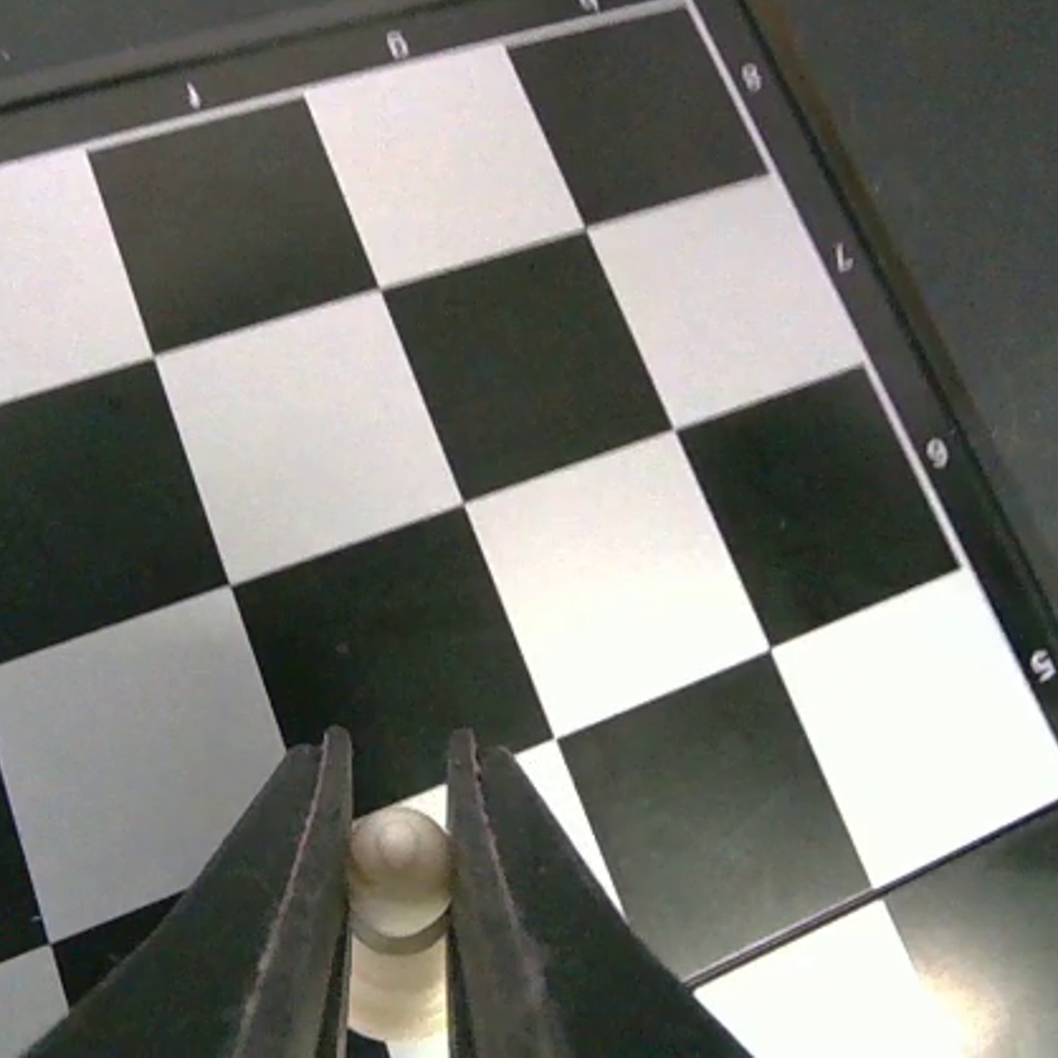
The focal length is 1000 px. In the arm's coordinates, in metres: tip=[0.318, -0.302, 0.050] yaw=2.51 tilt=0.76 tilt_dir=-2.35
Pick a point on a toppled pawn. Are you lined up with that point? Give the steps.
Toppled pawn: pixel (401, 866)
Going straight down, the gripper lands at: (402, 799)
Error right in the image ~ -0.002 m
Error up in the image ~ -0.006 m
Image right, in the arm's axes = (cos(yaw), sin(yaw)) = (cos(2.51), sin(2.51)) = (-0.807, 0.590)
Image up, in the arm's axes = (-sin(yaw), cos(yaw)) = (-0.590, -0.807)
Move = error right * image right + error up * image up = -0.002 * (-0.807, 0.590) + (-0.006) * (-0.590, -0.807) = (0.005, 0.004) m
New position = tip + move = (0.318, -0.302) + (0.005, 0.004) = (0.323, -0.298) m
Distance to move = sqrt(0.005**2 + 0.004**2) = 0.006 m
Lined up (within 0.02 m)? 0.006 < 0.02, so yes
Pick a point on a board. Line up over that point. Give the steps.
Board: pixel (423, 363)
Going straight down, the gripper lands at: (402, 799)
Error right in the image ~ 0.005 m
Error up in the image ~ 0.054 m
Image right, in the arm's axes = (cos(yaw), sin(yaw)) = (cos(2.51), sin(2.51)) = (-0.807, 0.590)
Image up, in the arm's axes = (-sin(yaw), cos(yaw)) = (-0.590, -0.807)
Move = error right * image right + error up * image up = 0.005 * (-0.807, 0.590) + 0.054 * (-0.590, -0.807) = (-0.036, -0.041) m
New position = tip + move = (0.318, -0.302) + (-0.036, -0.041) = (0.282, -0.343) m
Distance to move = sqrt((-0.036)**2 + (-0.041)**2) = 0.055 m
Already lined up (within 0.02 m)? 0.055 >= 0.02, so no
